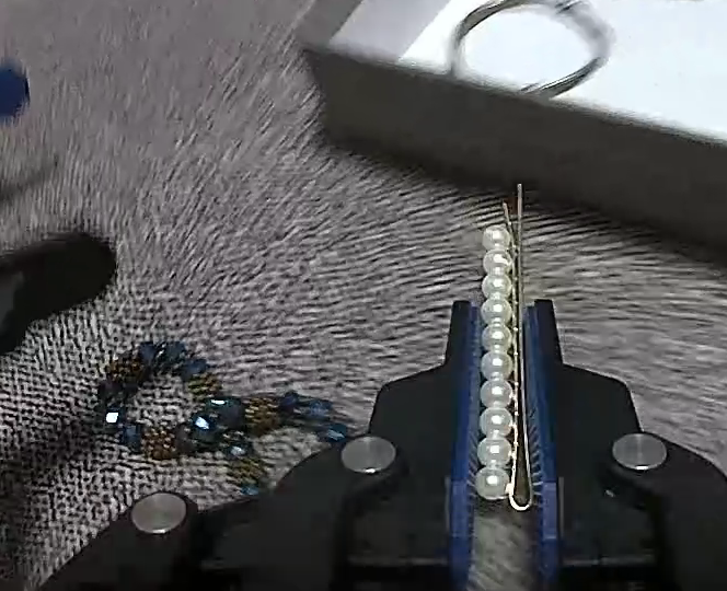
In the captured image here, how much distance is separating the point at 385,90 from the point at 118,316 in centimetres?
9.2

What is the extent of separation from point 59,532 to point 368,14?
159 millimetres

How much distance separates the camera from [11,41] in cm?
29.2

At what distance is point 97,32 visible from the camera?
264 millimetres

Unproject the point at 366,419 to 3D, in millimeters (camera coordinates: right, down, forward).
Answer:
(0, 26, 140)

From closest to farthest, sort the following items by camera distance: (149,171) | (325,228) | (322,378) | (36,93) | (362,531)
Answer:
1. (362,531)
2. (322,378)
3. (325,228)
4. (149,171)
5. (36,93)

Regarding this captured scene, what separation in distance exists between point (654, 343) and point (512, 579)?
55 millimetres

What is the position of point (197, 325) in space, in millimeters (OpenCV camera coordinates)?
(-42, 8, 166)

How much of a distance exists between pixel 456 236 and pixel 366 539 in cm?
9.5

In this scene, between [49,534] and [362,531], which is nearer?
[362,531]

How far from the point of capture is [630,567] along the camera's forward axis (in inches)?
2.64

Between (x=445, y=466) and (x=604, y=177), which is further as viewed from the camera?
(x=604, y=177)

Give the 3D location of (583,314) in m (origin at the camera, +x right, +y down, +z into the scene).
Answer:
(0.045, 0.005, 0.135)

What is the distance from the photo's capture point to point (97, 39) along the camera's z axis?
0.856ft

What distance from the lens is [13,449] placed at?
0.156m

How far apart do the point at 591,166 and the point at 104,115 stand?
175mm

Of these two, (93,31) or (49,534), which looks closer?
(49,534)

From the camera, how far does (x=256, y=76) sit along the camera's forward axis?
21.2cm

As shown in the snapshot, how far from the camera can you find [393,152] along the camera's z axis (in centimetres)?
17.8

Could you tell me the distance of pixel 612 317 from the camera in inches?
5.24

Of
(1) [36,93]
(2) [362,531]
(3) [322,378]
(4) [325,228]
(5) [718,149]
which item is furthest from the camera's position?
(1) [36,93]

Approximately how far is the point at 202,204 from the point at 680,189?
128 mm

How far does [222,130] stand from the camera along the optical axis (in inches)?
7.96
